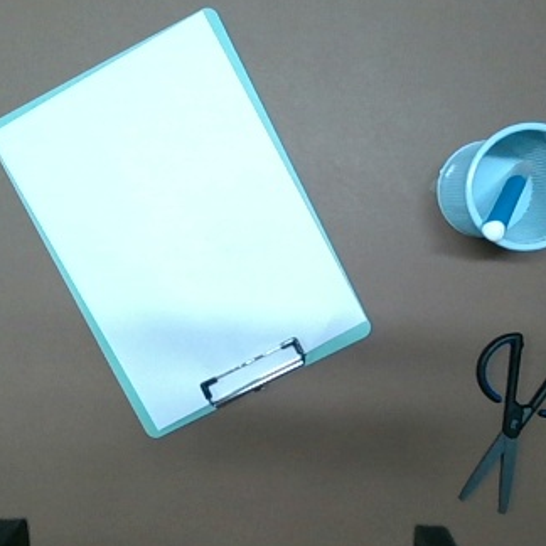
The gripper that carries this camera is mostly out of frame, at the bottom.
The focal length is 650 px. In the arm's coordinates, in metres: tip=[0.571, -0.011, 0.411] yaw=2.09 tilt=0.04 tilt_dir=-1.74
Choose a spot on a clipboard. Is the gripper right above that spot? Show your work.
Clipboard: at (155, 181)
Spot straight below the gripper: (266, 327)
Offset right in the image ≈ -0.092 m
Offset up in the image ≈ 0.129 m
Image right, in the arm's axes = (cos(yaw), sin(yaw)) = (cos(2.09), sin(2.09)) = (-0.496, 0.868)
Image up, in the arm's axes = (-sin(yaw), cos(yaw)) = (-0.868, -0.496)
Move = offset right · image right + offset up · image up = -0.092 · (-0.496, 0.868) + 0.129 · (-0.868, -0.496) = (-0.066, -0.144) m
Target = tip + move = (0.571, -0.011) + (-0.066, -0.144) = (0.505, -0.155) m
Length of the move = √((-0.066)² + (-0.144)²) = 0.158 m
Lined up (within 0.02 m)? 0.158 ≥ 0.02, so no
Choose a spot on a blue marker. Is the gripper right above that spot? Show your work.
Blue marker: at (508, 199)
Spot straight below the gripper: (266, 327)
Offset right in the image ≈ 0.182 m
Offset up in the image ≈ 0.103 m
Image right, in the arm's axes = (cos(yaw), sin(yaw)) = (cos(2.09), sin(2.09)) = (-0.496, 0.868)
Image up, in the arm's axes = (-sin(yaw), cos(yaw)) = (-0.868, -0.496)
Move = offset right · image right + offset up · image up = 0.182 · (-0.496, 0.868) + 0.103 · (-0.868, -0.496) = (-0.180, 0.107) m
Target = tip + move = (0.571, -0.011) + (-0.180, 0.107) = (0.391, 0.096) m
Length of the move = √((-0.180)² + 0.107²) = 0.209 m
Lined up (within 0.02 m)? 0.209 ≥ 0.02, so no
